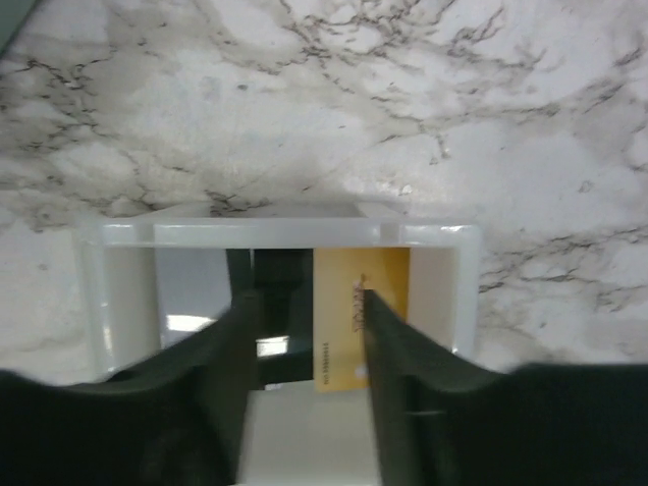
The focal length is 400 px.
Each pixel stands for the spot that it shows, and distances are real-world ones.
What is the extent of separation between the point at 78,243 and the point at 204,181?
0.08 m

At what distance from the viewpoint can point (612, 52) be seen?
8.34 inches

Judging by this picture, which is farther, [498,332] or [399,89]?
[498,332]

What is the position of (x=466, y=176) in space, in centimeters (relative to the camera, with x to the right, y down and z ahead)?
(7.9, -3.7, 22.2)

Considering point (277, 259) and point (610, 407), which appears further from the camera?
point (277, 259)

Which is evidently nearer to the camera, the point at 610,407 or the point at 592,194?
the point at 610,407

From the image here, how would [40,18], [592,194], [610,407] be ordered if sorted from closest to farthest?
[610,407] → [40,18] → [592,194]

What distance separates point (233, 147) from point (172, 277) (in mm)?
82

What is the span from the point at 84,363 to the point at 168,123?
15.1 cm

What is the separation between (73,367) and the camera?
23.8 cm

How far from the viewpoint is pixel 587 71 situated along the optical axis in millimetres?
213

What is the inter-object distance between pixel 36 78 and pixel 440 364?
0.24m

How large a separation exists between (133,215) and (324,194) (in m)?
0.11

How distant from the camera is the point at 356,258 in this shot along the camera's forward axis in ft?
0.71

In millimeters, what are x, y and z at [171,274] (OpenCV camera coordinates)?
(-87, 18, 229)

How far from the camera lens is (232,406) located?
10.9cm

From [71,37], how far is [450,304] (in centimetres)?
24.6

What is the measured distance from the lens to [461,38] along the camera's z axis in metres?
0.21

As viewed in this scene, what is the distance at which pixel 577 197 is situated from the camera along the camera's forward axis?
22.6 cm

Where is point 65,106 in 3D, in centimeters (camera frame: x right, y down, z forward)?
(-13.7, -7.2, 21.1)

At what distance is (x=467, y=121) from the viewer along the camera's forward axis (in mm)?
217

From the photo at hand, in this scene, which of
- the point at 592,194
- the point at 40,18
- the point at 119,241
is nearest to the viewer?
the point at 119,241

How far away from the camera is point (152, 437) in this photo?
0.200 ft
